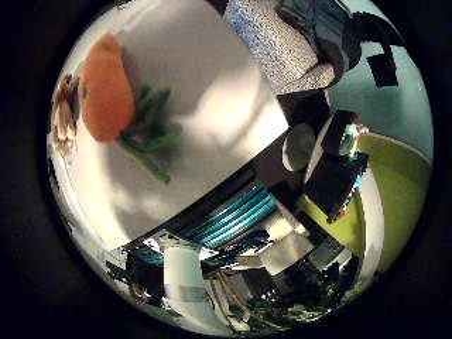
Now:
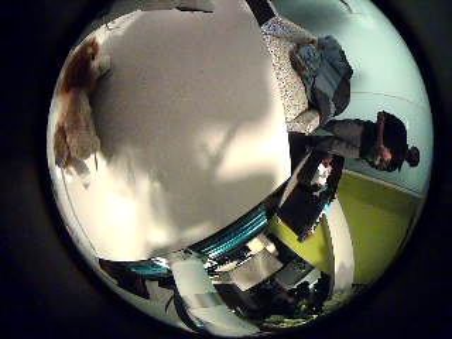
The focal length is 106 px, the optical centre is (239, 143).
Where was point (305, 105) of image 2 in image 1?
[314, 58]
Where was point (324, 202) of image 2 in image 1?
[355, 173]
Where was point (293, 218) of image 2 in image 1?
[320, 195]
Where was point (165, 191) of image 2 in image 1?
[105, 158]
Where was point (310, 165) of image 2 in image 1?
[335, 131]
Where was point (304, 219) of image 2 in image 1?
[333, 196]
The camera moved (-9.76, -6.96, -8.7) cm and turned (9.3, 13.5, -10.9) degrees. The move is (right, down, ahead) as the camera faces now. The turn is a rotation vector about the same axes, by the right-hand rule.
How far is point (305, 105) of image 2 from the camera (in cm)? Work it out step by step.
Same point in image 1: (314, 58)
Lens distortion: too large to triangulate
Depth by eye: about 81.4 cm
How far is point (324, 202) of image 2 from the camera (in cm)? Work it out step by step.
Same point in image 1: (355, 173)
Lens distortion: too large to triangulate
Depth by eye: about 59.0 cm
